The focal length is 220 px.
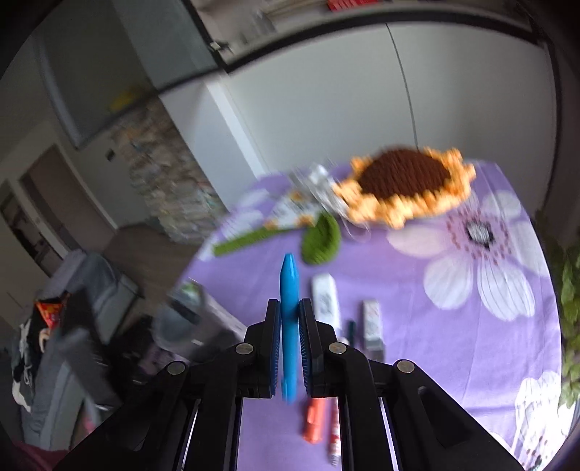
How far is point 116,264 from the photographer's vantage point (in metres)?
2.025

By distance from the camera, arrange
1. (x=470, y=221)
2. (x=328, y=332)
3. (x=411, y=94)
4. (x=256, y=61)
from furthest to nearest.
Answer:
(x=256, y=61), (x=411, y=94), (x=470, y=221), (x=328, y=332)

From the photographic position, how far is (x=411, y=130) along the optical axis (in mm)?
497

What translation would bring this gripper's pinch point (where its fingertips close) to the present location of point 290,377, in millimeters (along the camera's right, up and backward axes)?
(1, -50, -1)

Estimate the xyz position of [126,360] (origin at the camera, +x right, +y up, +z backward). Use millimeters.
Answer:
(-156, -109, -154)

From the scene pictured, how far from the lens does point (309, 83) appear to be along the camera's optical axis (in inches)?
19.80

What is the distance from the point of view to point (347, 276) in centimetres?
26.6

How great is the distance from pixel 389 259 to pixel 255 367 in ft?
0.757

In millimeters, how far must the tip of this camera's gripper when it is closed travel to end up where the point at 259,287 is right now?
184

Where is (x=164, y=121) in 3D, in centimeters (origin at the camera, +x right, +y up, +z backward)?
(-55.9, 56.9, -78.2)

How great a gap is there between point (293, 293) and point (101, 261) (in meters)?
1.526

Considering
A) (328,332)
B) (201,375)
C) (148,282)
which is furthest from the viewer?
(148,282)

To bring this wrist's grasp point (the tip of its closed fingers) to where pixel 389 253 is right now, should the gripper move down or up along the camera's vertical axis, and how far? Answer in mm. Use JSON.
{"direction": "up", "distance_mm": 29}

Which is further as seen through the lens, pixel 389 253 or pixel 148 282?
pixel 148 282

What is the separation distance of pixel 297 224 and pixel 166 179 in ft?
3.744

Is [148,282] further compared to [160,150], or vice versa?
[148,282]

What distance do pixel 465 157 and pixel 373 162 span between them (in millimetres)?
470

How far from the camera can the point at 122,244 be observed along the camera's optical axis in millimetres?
2377

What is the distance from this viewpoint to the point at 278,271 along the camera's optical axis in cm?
31.6

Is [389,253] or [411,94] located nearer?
[389,253]

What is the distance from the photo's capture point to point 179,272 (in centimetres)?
135.4

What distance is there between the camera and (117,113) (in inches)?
12.60

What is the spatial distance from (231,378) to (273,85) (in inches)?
27.86

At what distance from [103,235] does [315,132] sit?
12.602 ft

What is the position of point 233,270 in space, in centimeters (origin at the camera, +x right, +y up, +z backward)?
(-8.8, -3.6, -35.3)

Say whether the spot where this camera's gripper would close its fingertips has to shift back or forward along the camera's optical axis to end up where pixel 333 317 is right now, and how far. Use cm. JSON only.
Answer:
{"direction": "forward", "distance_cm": 8.5}

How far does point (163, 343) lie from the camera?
0.535ft
